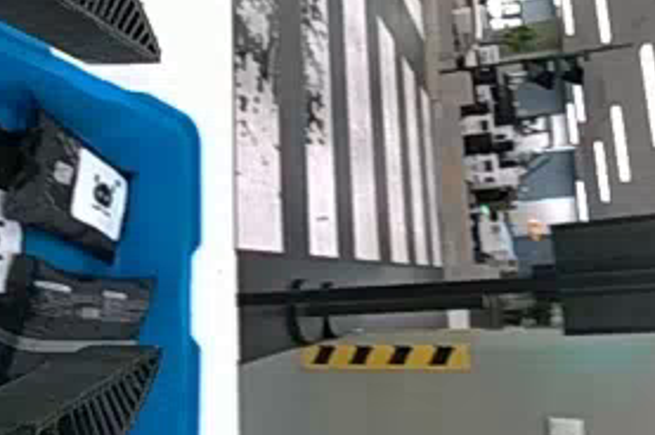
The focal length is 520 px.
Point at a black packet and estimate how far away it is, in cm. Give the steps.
Location: (67, 197)
Endpoints: (53, 232), (89, 149)
Apparent size = sqrt((89 - 53)^2 + (232 - 149)^2) = 90 px
Physical size ≈ 6.9 cm
Depth = focal length * physical size / apparent size = 520 * 6.9 / 90 = 39.9 cm
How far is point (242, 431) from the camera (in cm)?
197.6
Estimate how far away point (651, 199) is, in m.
5.07
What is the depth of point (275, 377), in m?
2.26
